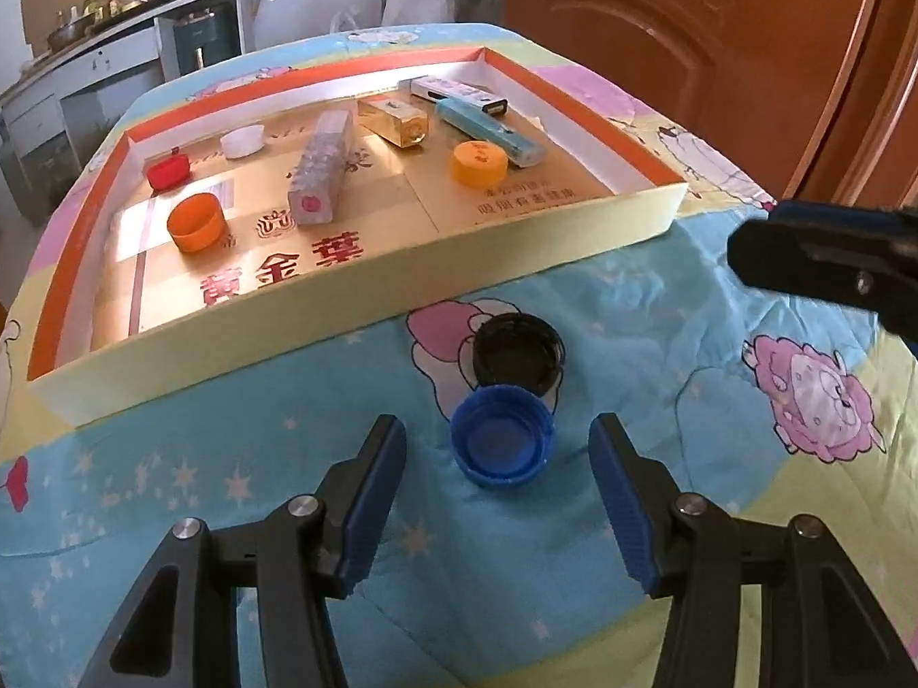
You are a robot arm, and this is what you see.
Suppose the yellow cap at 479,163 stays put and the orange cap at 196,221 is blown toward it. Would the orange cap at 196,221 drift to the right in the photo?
yes

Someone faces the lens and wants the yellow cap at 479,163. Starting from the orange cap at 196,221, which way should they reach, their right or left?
left

